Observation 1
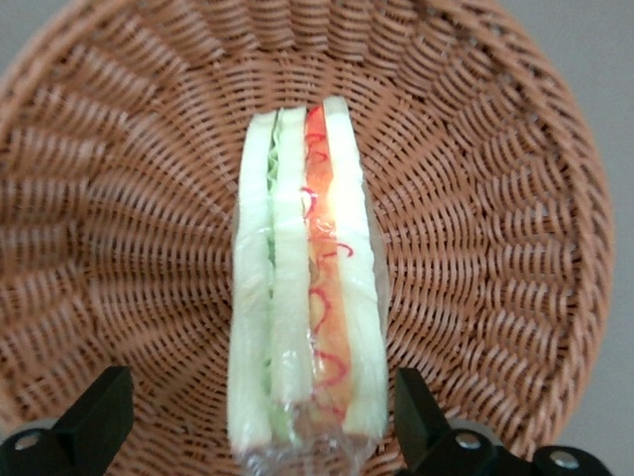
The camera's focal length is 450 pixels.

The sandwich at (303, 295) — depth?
Measured from the camera, the sandwich at (303, 295) is 140mm away.

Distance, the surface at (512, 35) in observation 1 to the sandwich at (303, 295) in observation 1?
The vector from the surface at (512, 35) in observation 1 to the sandwich at (303, 295) in observation 1 has a length of 144mm.

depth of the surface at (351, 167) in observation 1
Looking through the camera, the surface at (351, 167) in observation 1 is about 163mm away.

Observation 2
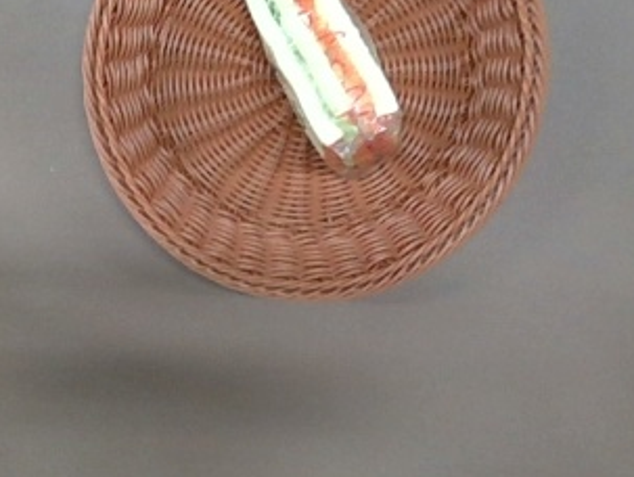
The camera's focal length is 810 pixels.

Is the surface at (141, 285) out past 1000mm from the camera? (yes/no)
no

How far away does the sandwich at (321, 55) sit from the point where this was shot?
The sandwich at (321, 55) is at a depth of 477mm.

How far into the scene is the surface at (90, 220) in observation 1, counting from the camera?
The camera sees the surface at (90, 220) in observation 1 at a depth of 232mm.

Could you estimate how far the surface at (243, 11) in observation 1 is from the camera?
The camera's distance to the surface at (243, 11) in observation 1 comes out to 204mm.

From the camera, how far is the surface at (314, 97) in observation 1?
The surface at (314, 97) in observation 1 has a depth from the camera of 228mm.

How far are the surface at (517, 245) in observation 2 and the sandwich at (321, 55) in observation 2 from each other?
The direct distance between the surface at (517, 245) in observation 2 and the sandwich at (321, 55) in observation 2 works out to 227mm.

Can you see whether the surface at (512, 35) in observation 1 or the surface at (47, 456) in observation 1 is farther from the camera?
For the surface at (512, 35) in observation 1 versus the surface at (47, 456) in observation 1, the deeper object is the surface at (512, 35) in observation 1.

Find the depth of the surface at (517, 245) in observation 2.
The surface at (517, 245) in observation 2 sits 613mm from the camera.

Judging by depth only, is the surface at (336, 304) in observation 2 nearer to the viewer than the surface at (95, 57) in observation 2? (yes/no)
no

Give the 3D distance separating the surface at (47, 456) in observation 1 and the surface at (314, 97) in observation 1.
The surface at (314, 97) in observation 1 lies at a distance from the surface at (47, 456) in observation 1 of about 187mm.

